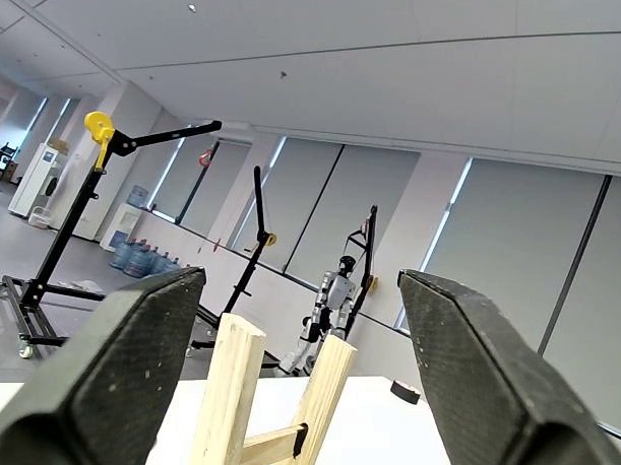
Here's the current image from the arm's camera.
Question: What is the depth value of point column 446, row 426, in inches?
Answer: About 2.7 inches.

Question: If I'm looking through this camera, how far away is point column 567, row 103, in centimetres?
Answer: Maybe 186.6 centimetres.

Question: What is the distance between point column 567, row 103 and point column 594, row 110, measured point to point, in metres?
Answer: My estimate is 0.141 metres.

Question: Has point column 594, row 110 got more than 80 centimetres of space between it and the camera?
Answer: Yes.

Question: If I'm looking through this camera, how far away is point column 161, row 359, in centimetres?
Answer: Estimated at 7.2 centimetres.

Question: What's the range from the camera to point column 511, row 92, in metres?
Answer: The camera is 1.988 metres from point column 511, row 92.

